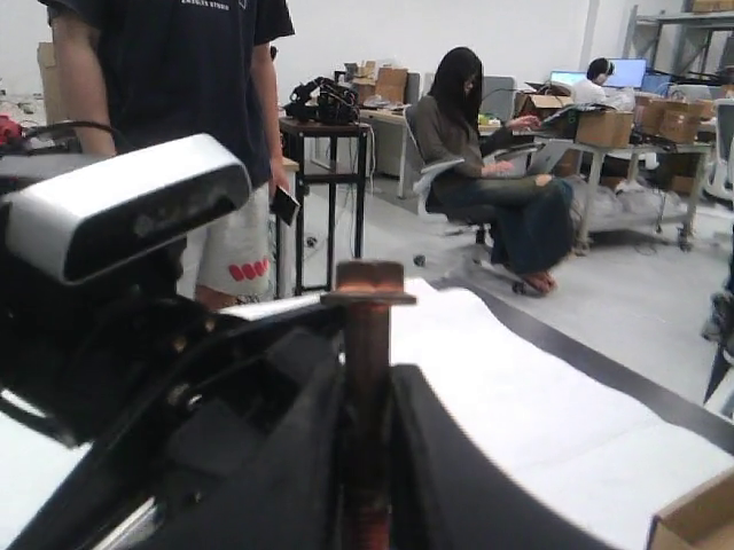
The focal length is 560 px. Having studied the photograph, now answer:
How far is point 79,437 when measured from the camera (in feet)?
0.625

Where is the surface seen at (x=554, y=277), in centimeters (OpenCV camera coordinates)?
(104.9, 16.0, 315.9)

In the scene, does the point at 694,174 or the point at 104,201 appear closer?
the point at 104,201

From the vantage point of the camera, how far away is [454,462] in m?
0.080

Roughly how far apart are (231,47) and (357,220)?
1.236 metres

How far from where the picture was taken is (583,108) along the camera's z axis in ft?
11.351

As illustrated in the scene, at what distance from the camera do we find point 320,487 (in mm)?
74

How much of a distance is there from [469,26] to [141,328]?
5.555 m

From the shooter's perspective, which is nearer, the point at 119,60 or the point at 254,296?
the point at 119,60

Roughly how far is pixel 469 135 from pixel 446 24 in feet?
8.636

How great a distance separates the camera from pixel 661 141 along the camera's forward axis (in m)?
3.599

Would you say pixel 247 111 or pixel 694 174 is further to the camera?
pixel 694 174

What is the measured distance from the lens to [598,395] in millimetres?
571

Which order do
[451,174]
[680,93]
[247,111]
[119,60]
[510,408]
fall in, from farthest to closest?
[680,93]
[451,174]
[247,111]
[119,60]
[510,408]

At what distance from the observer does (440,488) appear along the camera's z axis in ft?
0.239

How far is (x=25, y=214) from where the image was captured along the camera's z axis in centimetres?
16.1

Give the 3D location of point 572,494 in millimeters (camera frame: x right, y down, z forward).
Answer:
(157, 188, 434)

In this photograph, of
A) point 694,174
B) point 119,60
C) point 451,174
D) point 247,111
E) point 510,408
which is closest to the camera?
point 510,408

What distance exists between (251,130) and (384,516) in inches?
47.78

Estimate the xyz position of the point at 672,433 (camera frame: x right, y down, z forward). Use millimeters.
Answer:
(277, 167, 515)

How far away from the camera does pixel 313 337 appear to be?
19.3 cm

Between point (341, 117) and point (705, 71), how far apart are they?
16.699ft

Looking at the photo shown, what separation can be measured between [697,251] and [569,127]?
1.241 meters
